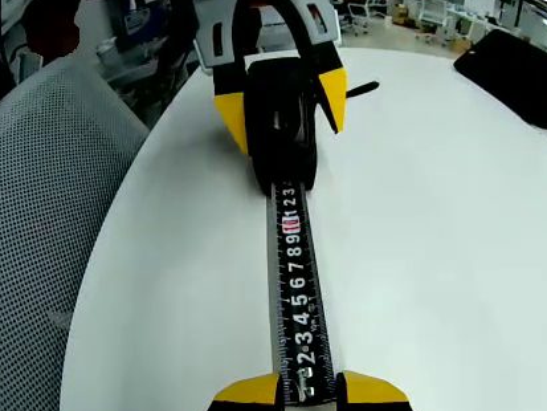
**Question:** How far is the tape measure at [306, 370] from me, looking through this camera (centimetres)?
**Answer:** 11.4 centimetres

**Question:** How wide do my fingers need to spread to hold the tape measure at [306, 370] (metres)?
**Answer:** 0.024 metres

